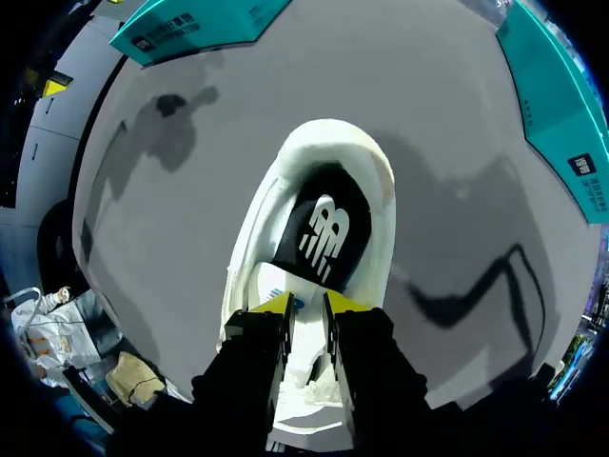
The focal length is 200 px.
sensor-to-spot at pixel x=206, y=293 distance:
0.203 meters
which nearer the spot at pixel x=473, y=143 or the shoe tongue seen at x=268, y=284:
The shoe tongue seen at x=268, y=284
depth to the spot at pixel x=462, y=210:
0.159 meters
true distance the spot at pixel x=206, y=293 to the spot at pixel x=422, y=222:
0.243 meters
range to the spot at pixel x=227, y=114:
0.202 meters
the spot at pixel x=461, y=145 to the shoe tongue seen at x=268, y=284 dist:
0.224 meters
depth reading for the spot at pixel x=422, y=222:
0.167 meters
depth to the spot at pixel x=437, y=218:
0.164 meters
